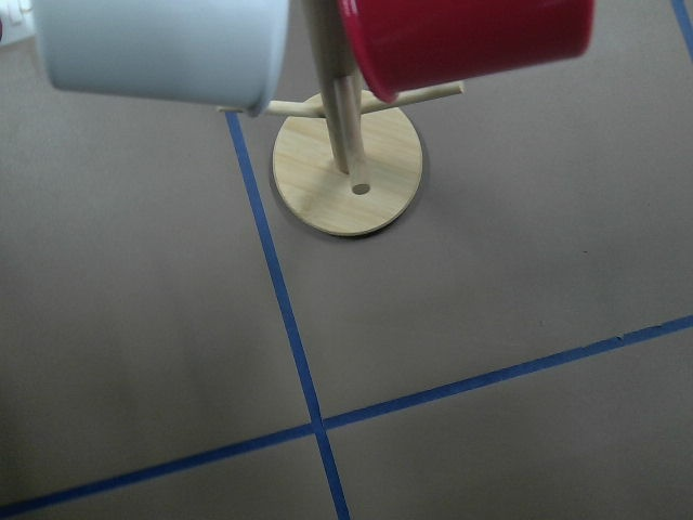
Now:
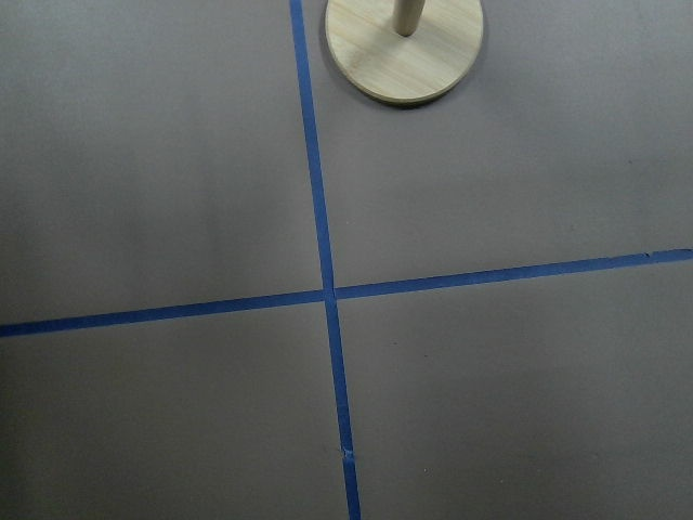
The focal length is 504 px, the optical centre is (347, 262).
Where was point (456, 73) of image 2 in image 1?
[403, 199]
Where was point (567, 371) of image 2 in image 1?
[562, 464]
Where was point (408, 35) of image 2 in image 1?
[353, 172]
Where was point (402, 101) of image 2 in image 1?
[357, 233]
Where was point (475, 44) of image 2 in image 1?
[417, 170]
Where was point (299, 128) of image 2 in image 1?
[265, 272]
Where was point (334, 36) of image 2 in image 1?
[283, 185]
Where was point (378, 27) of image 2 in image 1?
[323, 170]
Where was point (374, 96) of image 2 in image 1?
[330, 233]
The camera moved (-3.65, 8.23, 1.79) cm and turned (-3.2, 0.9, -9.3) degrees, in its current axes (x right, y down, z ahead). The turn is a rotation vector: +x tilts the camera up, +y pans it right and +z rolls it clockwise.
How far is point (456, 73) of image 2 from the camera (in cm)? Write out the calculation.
In image 1: (403, 199)
Lens distortion: small
With the camera's turn undone = (403, 199) rotated by (3.2, -0.9, 9.3) degrees = (407, 180)
Parallax in y = 180 - 73 = 107 px
Pixels from centre = 180 - 262 = -82 px
Depth = (focal length × move down - pixels from centre × move ahead) / parallax = (504 × 8.23 - (-82) × 1.79) / 107 = (4147.92 - (-146.78)) / 107 = 4294.7 / 107 = 40.1 cm
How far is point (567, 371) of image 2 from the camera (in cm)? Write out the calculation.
In image 1: (562, 464)
Lens distortion: small
With the camera's turn undone = (562, 464) rotated by (3.2, -0.9, 9.3) degrees = (516, 461)
Parallax in y = 461 - 371 = 90 px
Pixels from centre = 461 - 262 = 199 px
Depth = (focal length × move down - pixels from centre × move ahead) / parallax = (504 × 8.23 - 199 × 1.79) / 90 = (4147.92 - 356.21) / 90 = 3791.71 / 90 = 42.1 cm
